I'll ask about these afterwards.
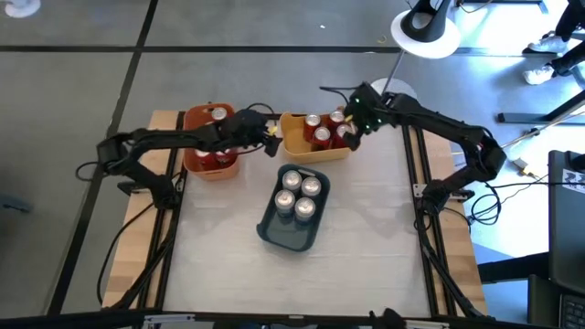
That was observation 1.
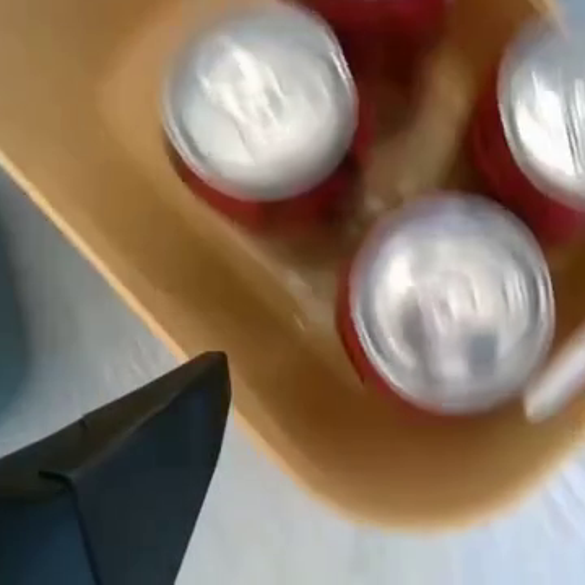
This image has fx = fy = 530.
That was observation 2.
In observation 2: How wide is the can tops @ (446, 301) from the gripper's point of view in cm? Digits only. 6.2
